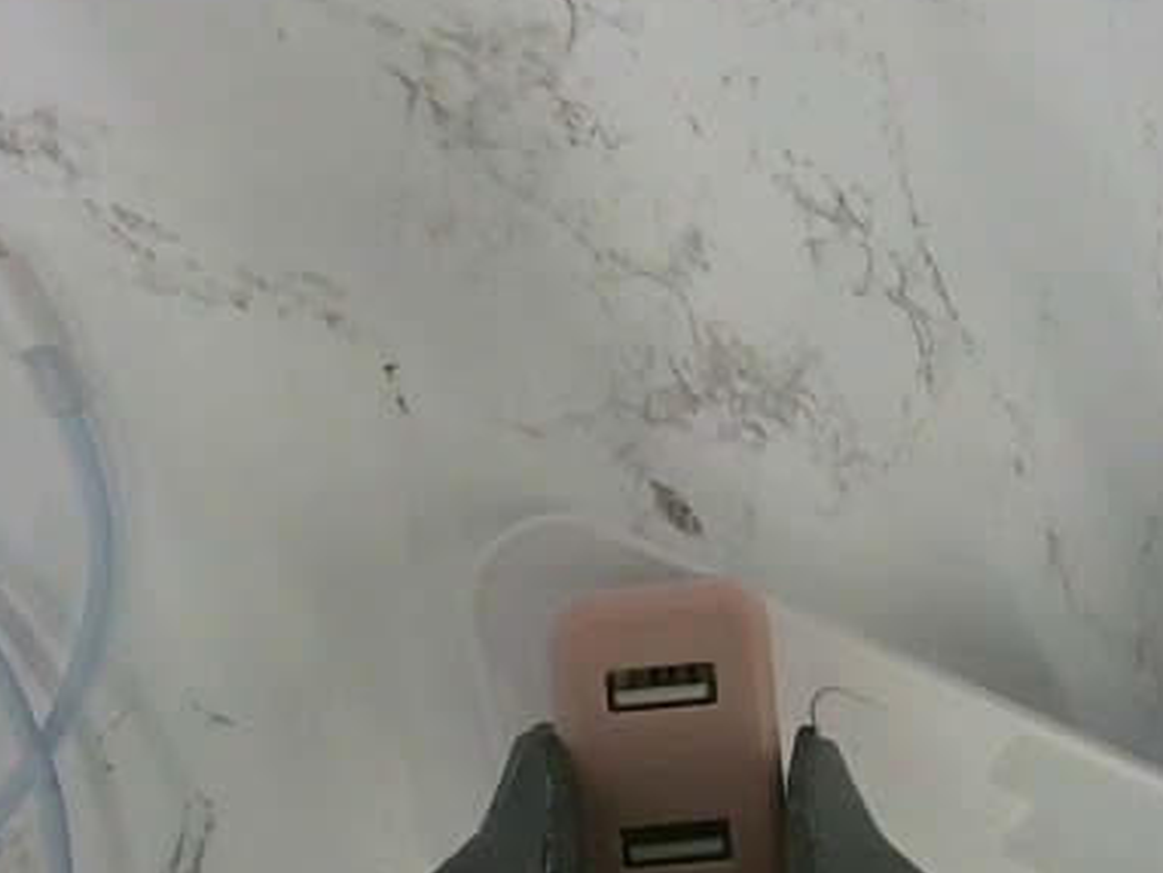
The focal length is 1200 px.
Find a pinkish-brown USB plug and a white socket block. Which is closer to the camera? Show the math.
Pinkish-brown USB plug: at (670, 767), depth ≈ 13.3 cm
White socket block: at (1030, 813), depth ≈ 19.0 cm
Comparison: 13.3 < 19.0
Closer: pinkish-brown USB plug
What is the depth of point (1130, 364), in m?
0.278
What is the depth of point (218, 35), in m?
0.192
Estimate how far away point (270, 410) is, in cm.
19.3
